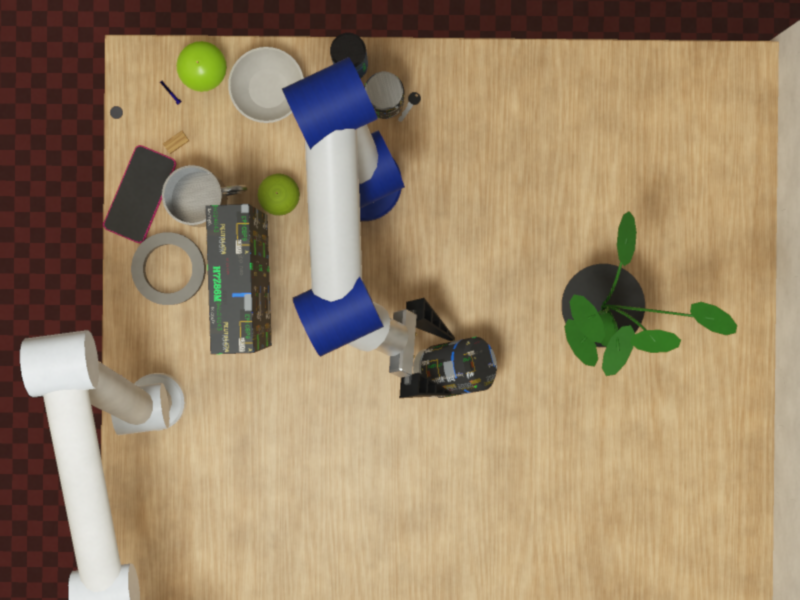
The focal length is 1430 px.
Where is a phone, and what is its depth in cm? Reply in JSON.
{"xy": [139, 194], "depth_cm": 221.3}
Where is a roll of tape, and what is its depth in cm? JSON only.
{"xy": [141, 268], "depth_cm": 219.7}
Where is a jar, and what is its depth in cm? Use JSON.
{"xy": [385, 94], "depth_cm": 211.8}
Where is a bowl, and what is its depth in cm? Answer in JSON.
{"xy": [263, 84], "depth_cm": 221.6}
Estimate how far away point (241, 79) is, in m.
2.205
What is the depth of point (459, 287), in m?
2.221
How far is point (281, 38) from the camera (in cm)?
222.0
